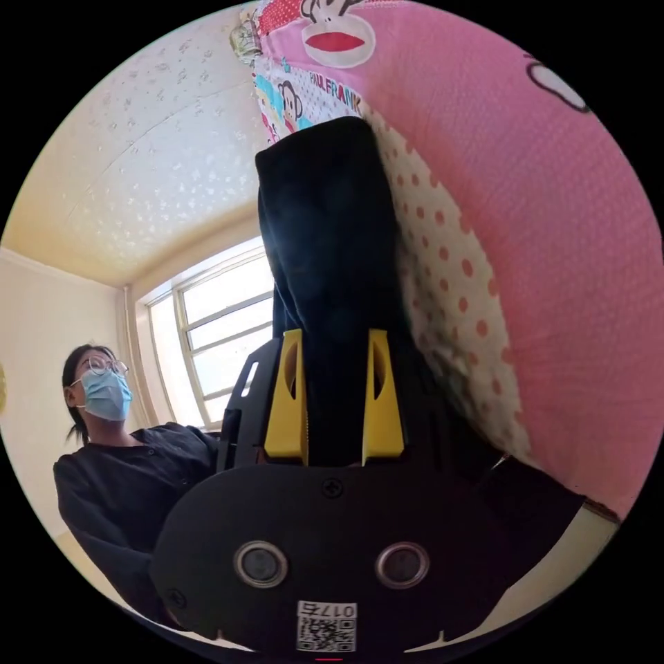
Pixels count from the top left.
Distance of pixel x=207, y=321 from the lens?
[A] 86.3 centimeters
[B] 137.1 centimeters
B

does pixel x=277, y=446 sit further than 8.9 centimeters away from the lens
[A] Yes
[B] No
B

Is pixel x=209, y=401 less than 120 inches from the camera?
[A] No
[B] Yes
B

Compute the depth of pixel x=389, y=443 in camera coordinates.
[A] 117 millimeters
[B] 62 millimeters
B

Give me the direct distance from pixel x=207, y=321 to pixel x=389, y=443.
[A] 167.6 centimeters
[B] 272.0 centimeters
A

